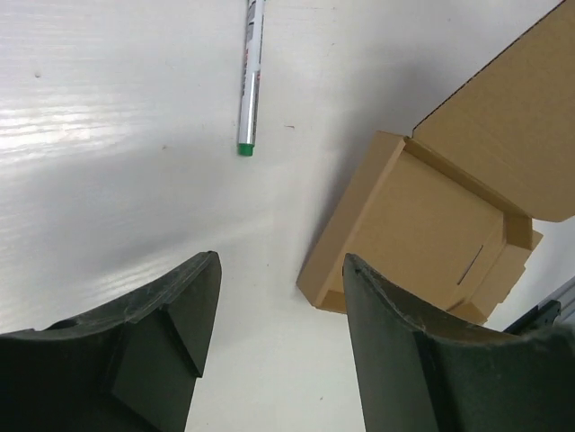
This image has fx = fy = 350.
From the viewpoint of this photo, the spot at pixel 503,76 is 0.194 m away.
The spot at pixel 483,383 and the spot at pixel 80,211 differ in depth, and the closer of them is the spot at pixel 483,383.
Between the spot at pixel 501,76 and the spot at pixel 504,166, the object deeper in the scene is the spot at pixel 504,166.
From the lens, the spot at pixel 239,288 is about 0.251 m away.
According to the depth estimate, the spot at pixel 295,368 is 0.287 m from the camera.
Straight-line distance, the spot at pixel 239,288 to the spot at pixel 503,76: 0.210 m.
